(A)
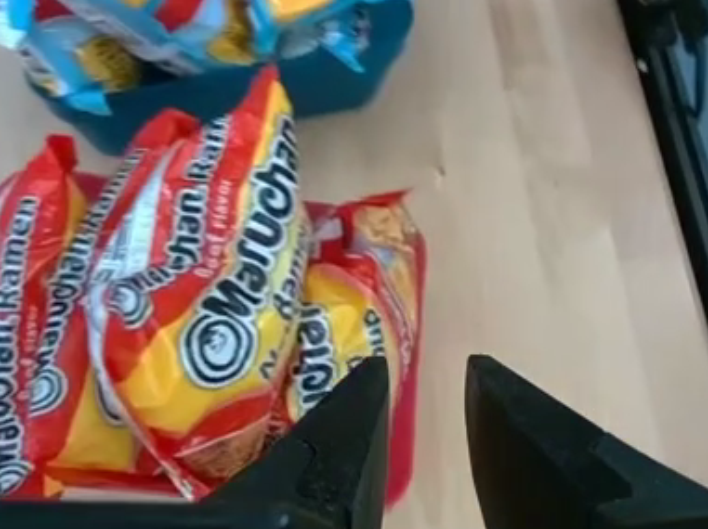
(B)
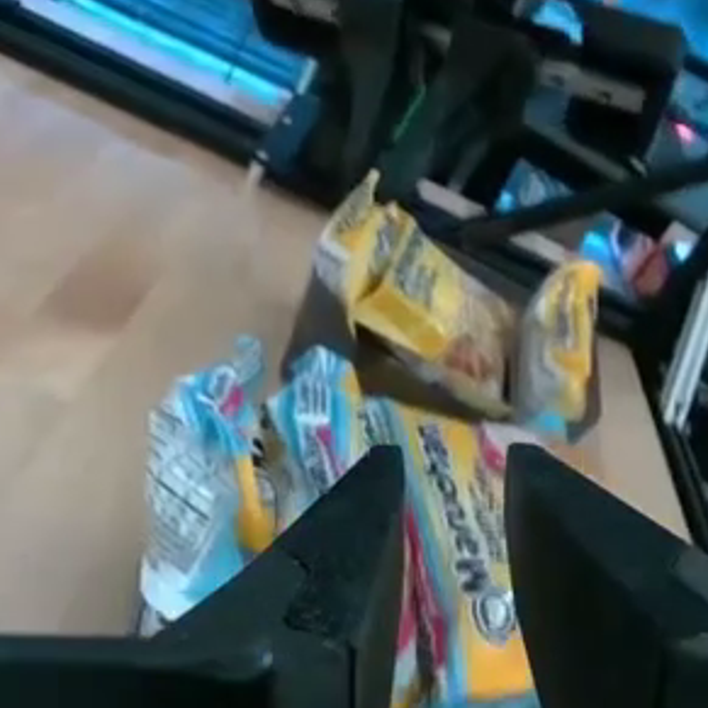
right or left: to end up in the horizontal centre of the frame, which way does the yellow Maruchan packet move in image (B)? left
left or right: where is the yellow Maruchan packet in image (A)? left
